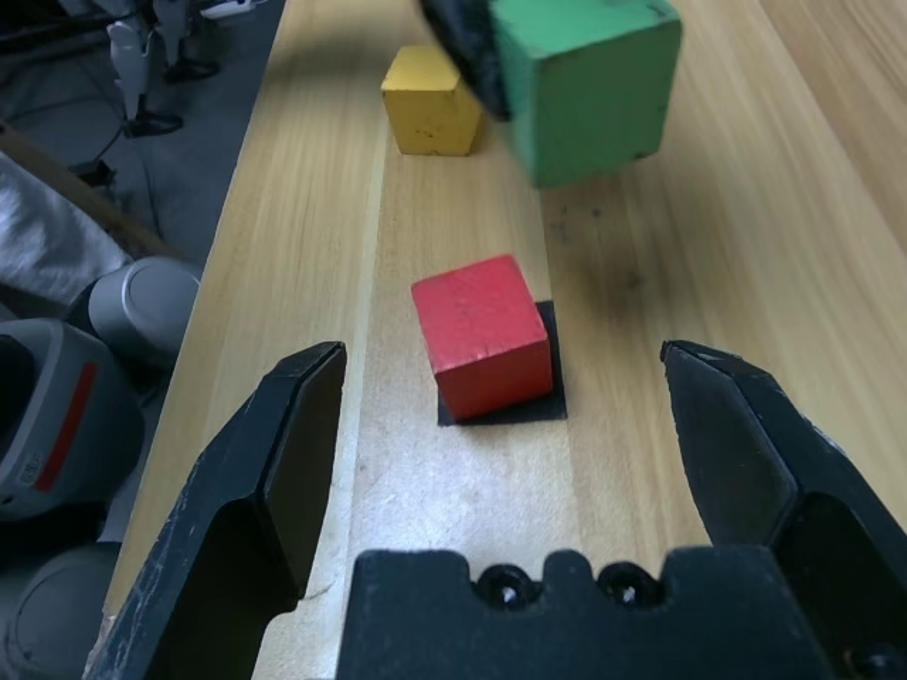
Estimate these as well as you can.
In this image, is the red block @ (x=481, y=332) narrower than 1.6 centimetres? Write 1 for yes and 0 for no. 0
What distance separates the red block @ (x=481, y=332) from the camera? The camera is 189 millimetres from the red block @ (x=481, y=332).
